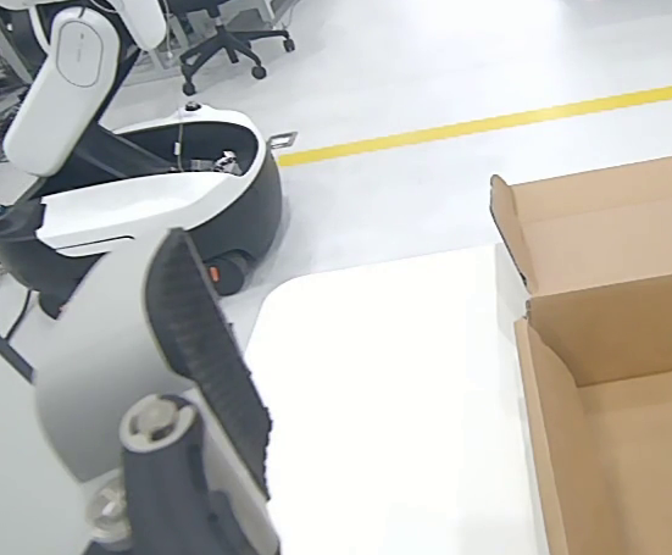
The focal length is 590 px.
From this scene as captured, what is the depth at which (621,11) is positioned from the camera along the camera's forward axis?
2349mm

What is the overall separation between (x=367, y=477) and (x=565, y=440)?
5.29 inches

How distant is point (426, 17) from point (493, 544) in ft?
9.94

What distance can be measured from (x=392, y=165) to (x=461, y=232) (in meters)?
0.47

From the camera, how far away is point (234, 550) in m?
0.07

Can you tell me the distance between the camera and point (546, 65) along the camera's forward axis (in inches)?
85.94

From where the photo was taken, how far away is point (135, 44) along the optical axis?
1.52m

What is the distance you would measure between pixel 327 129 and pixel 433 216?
0.80m

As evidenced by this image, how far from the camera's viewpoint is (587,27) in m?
2.33

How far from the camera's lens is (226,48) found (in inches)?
120.57

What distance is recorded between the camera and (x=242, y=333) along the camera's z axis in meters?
1.56

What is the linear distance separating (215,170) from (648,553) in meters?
1.61

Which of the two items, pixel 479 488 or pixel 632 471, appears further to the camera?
pixel 479 488

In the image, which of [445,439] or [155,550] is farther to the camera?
[445,439]

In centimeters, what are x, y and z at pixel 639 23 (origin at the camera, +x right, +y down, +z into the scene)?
(125.7, -108.3, 222.2)

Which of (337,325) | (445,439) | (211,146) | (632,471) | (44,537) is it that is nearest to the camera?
(632,471)

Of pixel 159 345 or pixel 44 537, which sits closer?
pixel 159 345

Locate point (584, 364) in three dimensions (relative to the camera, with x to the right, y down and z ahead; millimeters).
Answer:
(147, 53, 330)

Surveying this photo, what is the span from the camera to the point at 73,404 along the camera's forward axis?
0.10 meters

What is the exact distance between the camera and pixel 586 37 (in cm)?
226.8

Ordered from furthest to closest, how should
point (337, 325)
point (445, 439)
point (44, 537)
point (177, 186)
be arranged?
point (177, 186) > point (44, 537) > point (337, 325) > point (445, 439)

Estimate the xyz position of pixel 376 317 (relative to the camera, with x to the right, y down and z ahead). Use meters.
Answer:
(0.031, 0.031, 0.455)

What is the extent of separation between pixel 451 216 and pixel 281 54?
178.2 cm
